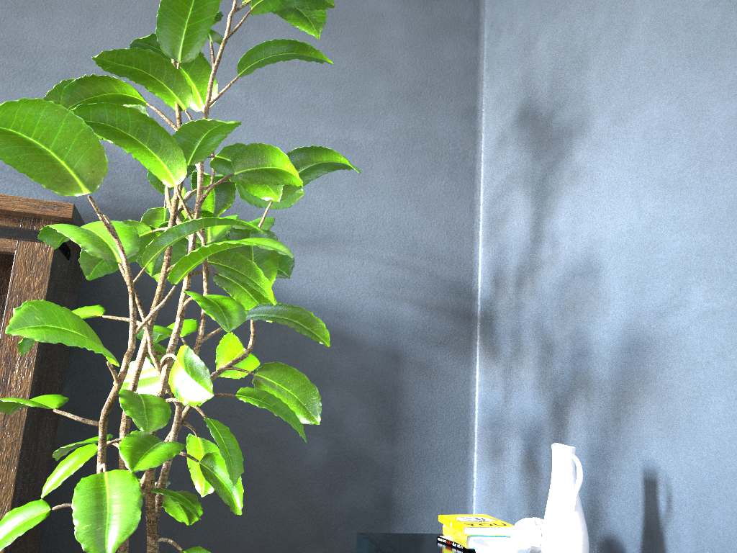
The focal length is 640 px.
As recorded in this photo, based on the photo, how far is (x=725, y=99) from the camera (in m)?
1.31

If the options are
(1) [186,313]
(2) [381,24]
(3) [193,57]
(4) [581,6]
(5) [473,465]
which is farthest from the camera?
(2) [381,24]

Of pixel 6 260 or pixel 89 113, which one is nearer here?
pixel 89 113

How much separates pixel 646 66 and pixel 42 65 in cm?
185

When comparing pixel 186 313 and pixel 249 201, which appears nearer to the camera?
pixel 249 201

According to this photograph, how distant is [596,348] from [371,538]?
752 mm

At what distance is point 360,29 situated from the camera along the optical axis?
8.05ft

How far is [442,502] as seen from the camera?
2.19 metres

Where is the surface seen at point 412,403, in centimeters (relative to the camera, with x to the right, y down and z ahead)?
(15, 41, 223)

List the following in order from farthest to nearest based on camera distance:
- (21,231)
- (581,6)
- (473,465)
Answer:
1. (473,465)
2. (581,6)
3. (21,231)

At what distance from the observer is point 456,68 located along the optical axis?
254 centimetres

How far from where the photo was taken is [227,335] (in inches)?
66.8

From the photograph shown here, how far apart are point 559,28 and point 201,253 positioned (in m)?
1.50

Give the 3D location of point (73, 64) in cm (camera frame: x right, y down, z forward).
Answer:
(-99, -74, 214)

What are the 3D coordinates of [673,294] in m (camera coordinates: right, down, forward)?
(0.67, 0.02, 1.40)

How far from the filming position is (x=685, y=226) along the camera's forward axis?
1384mm

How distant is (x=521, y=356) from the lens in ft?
6.62

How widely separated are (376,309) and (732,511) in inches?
51.2

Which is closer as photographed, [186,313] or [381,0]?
[186,313]

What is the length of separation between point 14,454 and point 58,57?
52.5 inches

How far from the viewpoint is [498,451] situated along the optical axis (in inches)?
82.6

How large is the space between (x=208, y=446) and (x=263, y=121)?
1258 mm

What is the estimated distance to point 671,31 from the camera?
4.91 ft
